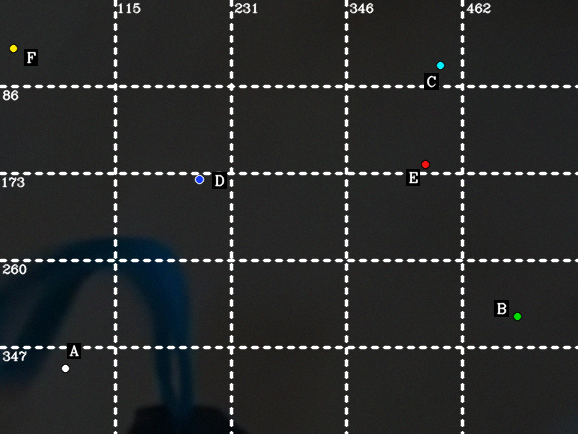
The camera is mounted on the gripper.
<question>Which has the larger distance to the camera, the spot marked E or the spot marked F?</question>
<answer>the spot marked E</answer>
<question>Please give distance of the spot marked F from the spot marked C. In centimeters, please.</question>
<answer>approx. 18.4 cm</answer>
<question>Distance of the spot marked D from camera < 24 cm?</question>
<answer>no</answer>
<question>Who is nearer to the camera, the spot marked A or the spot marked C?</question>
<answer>the spot marked A</answer>
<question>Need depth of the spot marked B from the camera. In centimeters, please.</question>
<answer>approx. 33.9 cm</answer>
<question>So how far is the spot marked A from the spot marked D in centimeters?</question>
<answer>approx. 8.9 cm</answer>
